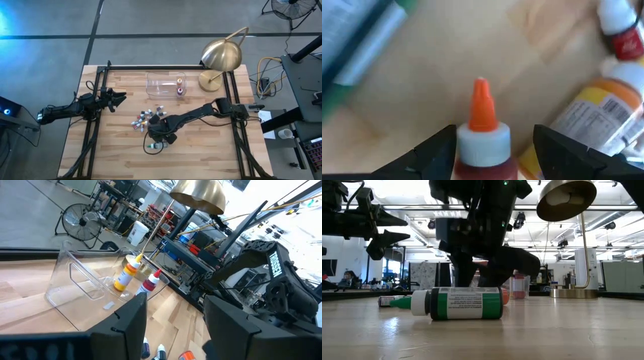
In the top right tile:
Compute the x-y correction (tool frame, no approach) needed to point the gripper at the yellow-orange bottle located at x=604, y=115. Give it in mm. Roughly is fine. Format: JSON Use signs: + is right and up.
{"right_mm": 58, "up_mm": 13}
